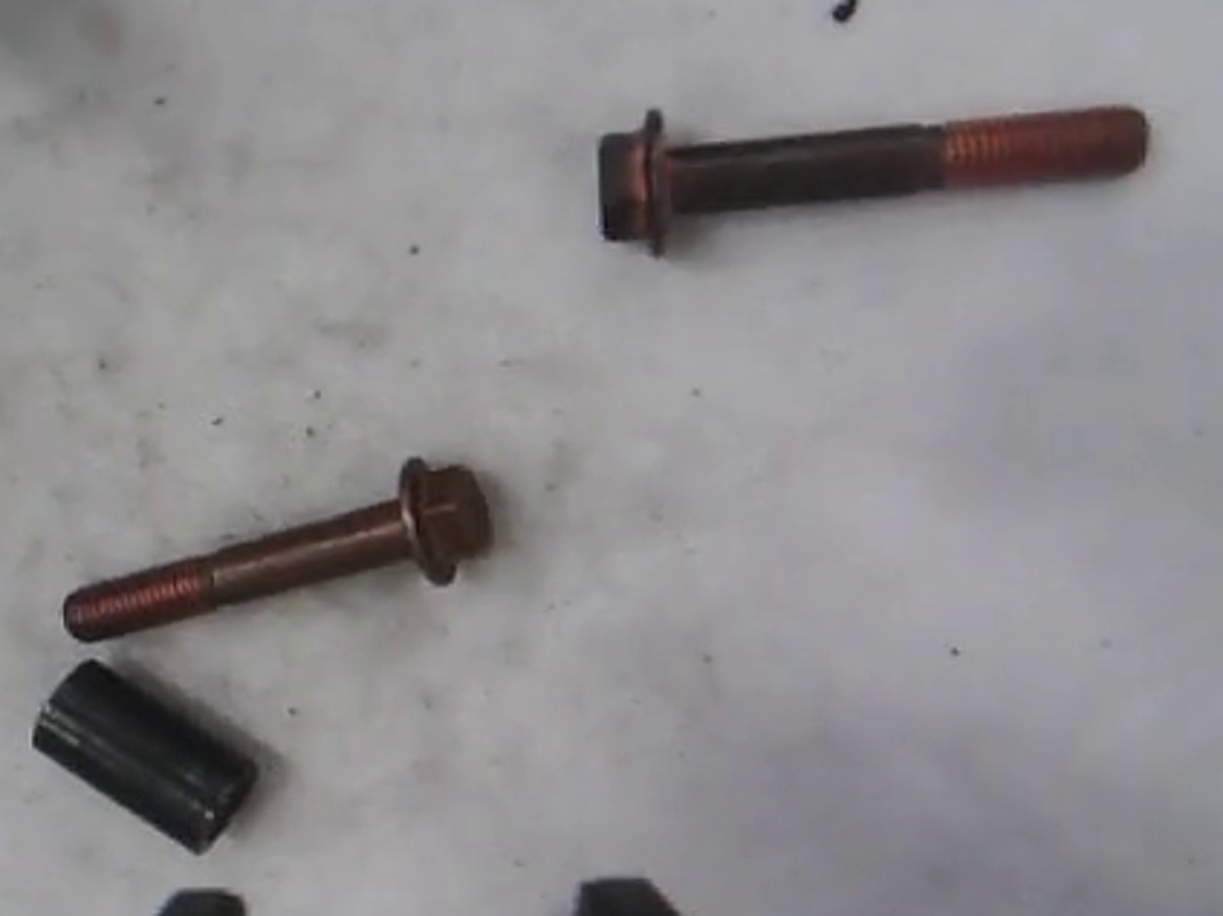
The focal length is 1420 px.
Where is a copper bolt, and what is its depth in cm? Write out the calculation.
Location: (654, 180)
Edge pixels: (602, 182), (1111, 179)
Size in pixels = √((1111 - 602)² + (182 - 179)²) = 509 px
Actual size ≈ 7.2 cm
Depth = focal length × actual size / size in pixels = 1420 × 7.2 / 509 = 20.1 cm
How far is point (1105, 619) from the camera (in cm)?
21.1
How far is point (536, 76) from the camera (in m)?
0.220
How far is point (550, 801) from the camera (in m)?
0.233
